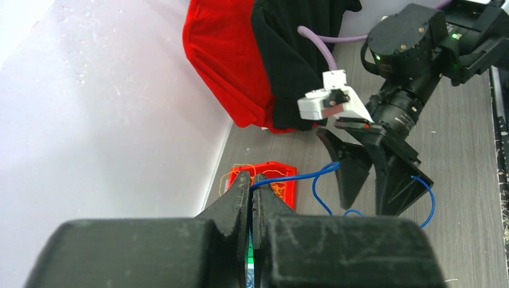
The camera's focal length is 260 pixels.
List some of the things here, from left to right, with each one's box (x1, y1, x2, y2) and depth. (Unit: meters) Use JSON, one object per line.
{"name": "red cloth", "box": [182, 0, 292, 133], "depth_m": 0.579}
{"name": "black cloth", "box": [251, 0, 361, 131], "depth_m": 0.469}

